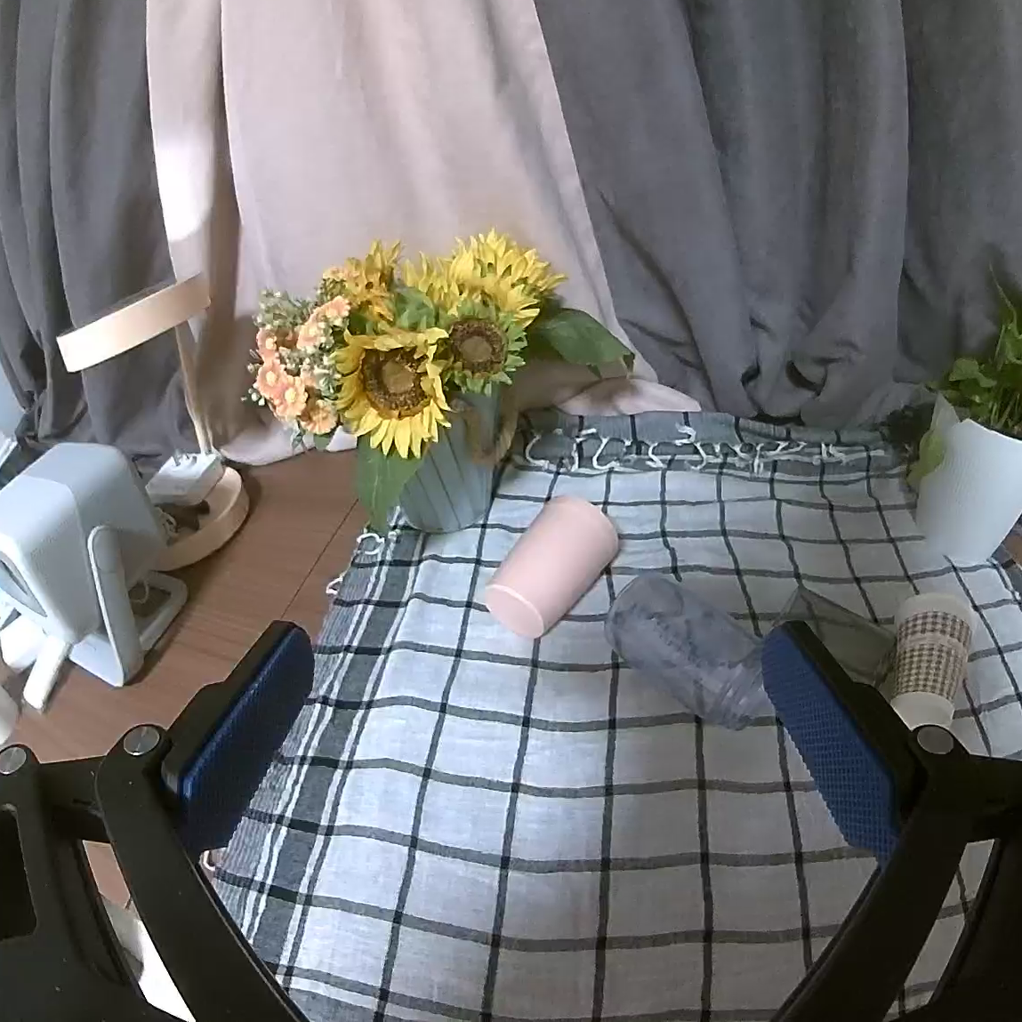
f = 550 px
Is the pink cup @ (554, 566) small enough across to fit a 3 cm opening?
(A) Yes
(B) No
(B)

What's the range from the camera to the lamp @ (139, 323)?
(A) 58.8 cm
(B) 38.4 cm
(B)

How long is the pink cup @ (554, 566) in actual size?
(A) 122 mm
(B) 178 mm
(A)

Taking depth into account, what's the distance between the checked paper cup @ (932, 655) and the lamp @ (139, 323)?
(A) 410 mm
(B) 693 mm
(B)

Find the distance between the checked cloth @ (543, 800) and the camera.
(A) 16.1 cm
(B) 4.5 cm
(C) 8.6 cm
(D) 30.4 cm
(D)

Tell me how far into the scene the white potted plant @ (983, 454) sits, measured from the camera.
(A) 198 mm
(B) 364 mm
(B)

